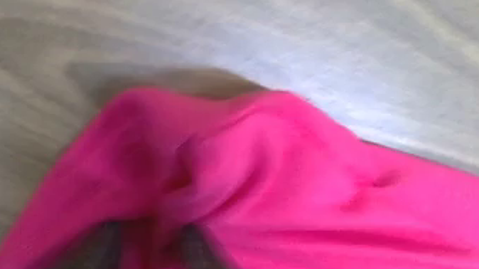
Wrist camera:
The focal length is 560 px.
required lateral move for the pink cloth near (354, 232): Right
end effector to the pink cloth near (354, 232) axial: 10 mm
